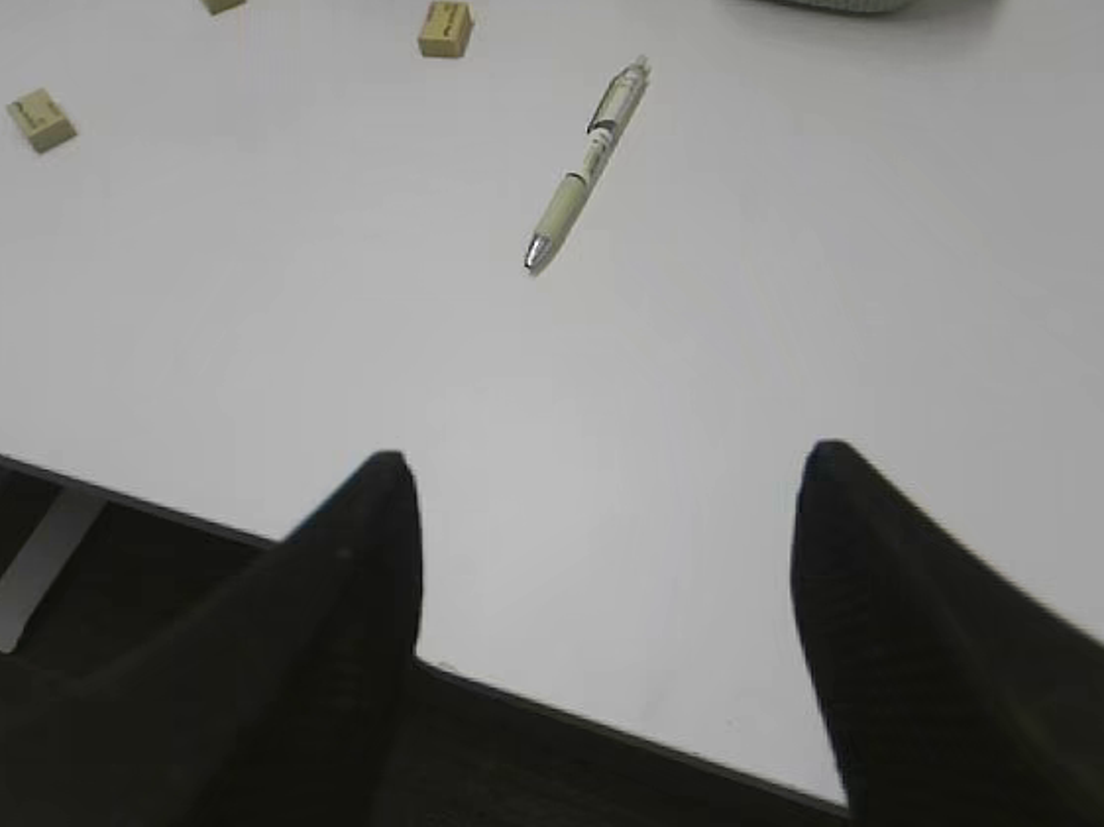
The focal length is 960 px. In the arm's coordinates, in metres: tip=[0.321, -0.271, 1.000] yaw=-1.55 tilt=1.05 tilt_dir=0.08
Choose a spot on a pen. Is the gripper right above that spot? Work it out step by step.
Pen: at (586, 169)
Where the gripper would land: (673, 808)
Gap right in the image ~ -0.026 m
Gap up in the image ~ 0.269 m
Image right, in the arm's axes = (cos(yaw), sin(yaw)) = (cos(-1.55), sin(-1.55)) = (0.021, -1.000)
Image up, in the arm's axes = (-sin(yaw), cos(yaw)) = (1.000, 0.021)
Move = gap right * image right + gap up * image up = -0.026 * (0.021, -1.000) + 0.269 * (1.000, 0.021) = (0.268, 0.032) m
New position = tip + move = (0.321, -0.271) + (0.268, 0.032) = (0.589, -0.239) m
Distance to move = sqrt(0.268**2 + 0.032**2) = 0.270 m
Lined up (within 0.02 m)? 0.270 >= 0.02, so no
